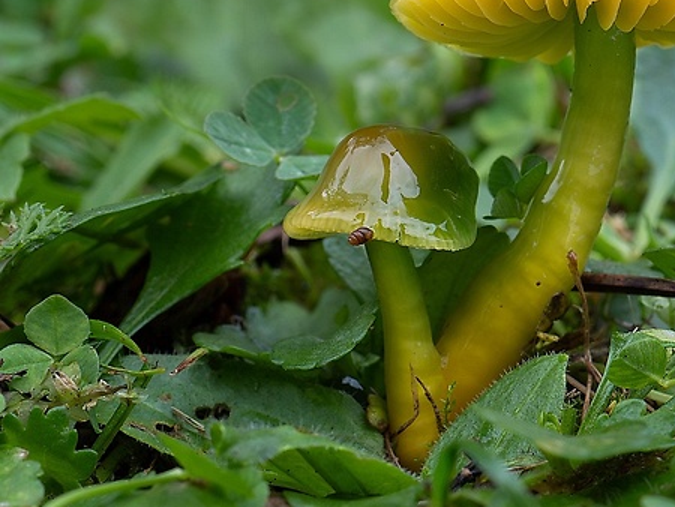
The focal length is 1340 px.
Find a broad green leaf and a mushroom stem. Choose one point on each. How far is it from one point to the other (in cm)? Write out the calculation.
Broad green leaf: pixel (243, 404), depth ≈ 12.8 cm
Mushroom stem: pixel (548, 219), depth ≈ 13.4 cm
Offset across the image ≈ 3.4 cm
Depth offset = 13.4 - 12.8 = 0.6 cm
Total distance = sqrt(offset across the image^2 + depth offset^2) = sqrt(3.4^2 + 0.6^2) = 3.5 cm
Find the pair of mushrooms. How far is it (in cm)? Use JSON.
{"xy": [576, 189], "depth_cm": 13.5}
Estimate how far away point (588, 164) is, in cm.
13.6
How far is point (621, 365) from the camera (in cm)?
11.7
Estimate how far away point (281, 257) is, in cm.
16.4
